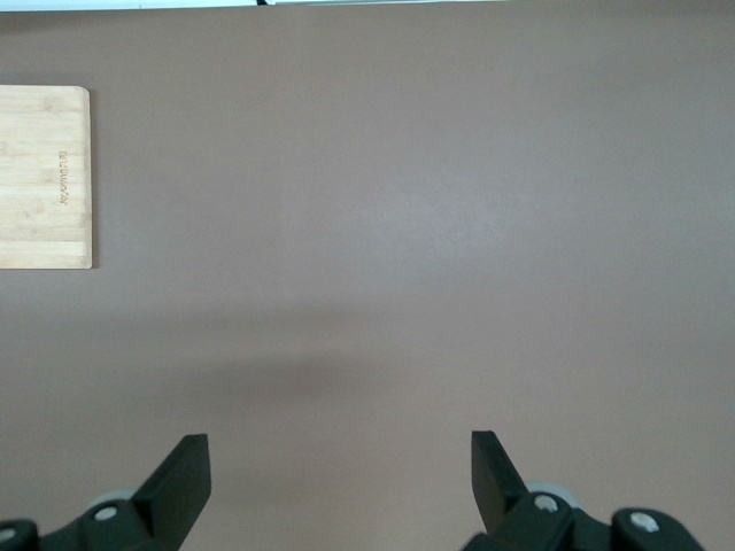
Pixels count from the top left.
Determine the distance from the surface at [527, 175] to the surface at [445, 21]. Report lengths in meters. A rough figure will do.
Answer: roughly 0.23 m
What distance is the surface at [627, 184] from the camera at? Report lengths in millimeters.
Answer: roughly 594 mm
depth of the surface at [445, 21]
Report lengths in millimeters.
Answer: roughly 585 mm
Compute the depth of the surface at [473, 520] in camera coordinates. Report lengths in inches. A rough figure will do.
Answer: roughly 24 in
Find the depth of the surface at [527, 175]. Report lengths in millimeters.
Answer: roughly 594 mm
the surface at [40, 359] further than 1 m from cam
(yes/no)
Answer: no
